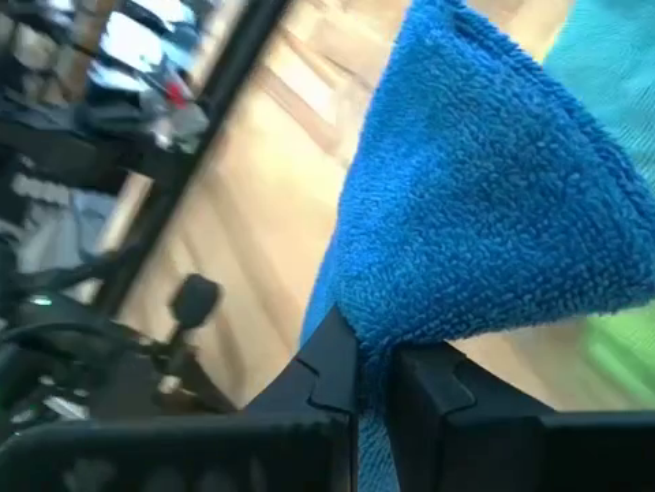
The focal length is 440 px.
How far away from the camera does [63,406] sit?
13.20 inches

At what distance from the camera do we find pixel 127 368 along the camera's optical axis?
33.1 centimetres

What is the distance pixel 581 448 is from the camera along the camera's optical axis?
3.4cm

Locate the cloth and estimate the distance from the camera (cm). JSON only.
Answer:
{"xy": [486, 217], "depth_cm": 8.8}

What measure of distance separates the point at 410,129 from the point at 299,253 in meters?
0.319

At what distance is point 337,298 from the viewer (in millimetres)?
97

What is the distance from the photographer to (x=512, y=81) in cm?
8.4

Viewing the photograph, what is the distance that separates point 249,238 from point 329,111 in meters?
0.157

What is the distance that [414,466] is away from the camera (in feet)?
0.244

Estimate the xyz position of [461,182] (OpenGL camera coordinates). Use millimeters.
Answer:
(27, 13, -90)

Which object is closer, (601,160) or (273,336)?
(601,160)

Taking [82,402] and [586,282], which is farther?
[82,402]

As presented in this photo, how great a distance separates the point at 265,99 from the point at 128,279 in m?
0.341

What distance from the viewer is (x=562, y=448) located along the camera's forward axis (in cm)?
3.6

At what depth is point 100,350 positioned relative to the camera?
353mm

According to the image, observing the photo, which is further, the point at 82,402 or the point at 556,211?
the point at 82,402

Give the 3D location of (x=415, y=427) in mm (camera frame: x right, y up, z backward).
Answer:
(15, -30, -73)
